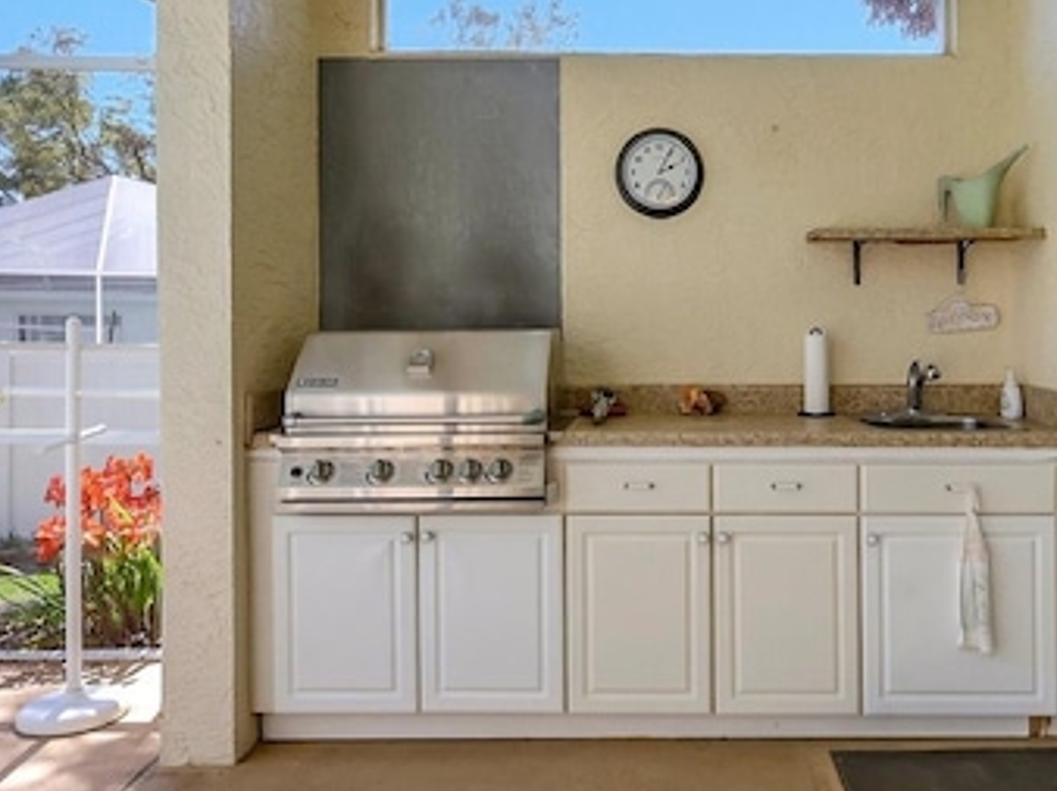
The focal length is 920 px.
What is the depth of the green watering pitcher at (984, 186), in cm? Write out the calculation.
Edge pixels: (939, 188), (1028, 151)
Real size: about 32.9 cm
Size in pixels = sqrt((1028 - 939)^2 + (188 - 151)^2) = 96 px
Depth = focal length * real size / size in pixels = 920 * 32.9 / 96 = 315.3 cm
